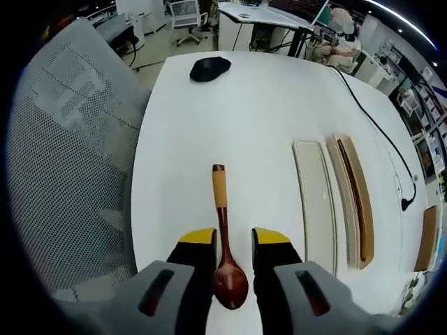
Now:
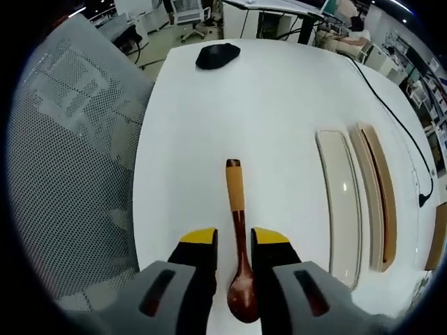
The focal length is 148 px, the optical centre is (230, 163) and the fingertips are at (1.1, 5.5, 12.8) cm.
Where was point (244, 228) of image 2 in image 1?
[227, 225]
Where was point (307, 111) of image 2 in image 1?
[288, 123]
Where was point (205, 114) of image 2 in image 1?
[196, 124]
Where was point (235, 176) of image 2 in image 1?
[219, 179]
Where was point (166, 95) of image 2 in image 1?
[161, 105]
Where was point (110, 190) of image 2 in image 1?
[103, 190]
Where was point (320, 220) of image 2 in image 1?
[295, 220]
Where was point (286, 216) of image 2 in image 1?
[264, 216]
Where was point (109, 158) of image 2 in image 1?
[102, 157]
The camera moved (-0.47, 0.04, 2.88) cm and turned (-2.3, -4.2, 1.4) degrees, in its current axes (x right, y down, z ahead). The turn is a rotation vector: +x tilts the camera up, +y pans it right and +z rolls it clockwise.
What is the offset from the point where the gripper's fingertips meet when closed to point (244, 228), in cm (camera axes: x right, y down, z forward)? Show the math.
Same point in image 1: (227, 225)
Lens distortion: small
Corrected for the turn = (227, 225) rotated by (2.3, 4.2, -1.4) degrees = (239, 218)
Disparity in y = 218 - 228 = -10 px
Pixels from centre = 218 - 163 = 55 px
Depth = (focal length * move down - pixels from centre * move ahead) / disparity = (148 * 0.04 - 55 * 2.88) / (-10) = (5.92 - 158.4) / (-10) = -152.48 / (-10) = 15.2 cm
Right of the camera ≈ 1.6 cm
Down from the camera ≈ 7.3 cm
From the fingertips = (right, down, depth) - fingertips = (1.6, 7.3, 15.2) - (1.1, 5.5, 12.8) = (0.5, 1.8, 2.4) cm
Between the fingers? no
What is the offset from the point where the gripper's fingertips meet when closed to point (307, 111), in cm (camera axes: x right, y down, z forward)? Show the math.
Same point in image 1: (288, 123)
Lens distortion: too large to triangulate
Depth ≈ 20.0 cm
Right of the camera ≈ 12.2 cm
Down from the camera ≈ -8.2 cm
From the fingertips = (right, down, depth) - fingertips = (12.2, -8.2, 20.0) - (1.1, 5.5, 12.8) = (11.1, -13.7, 7.2) cm
Between the fingers? no
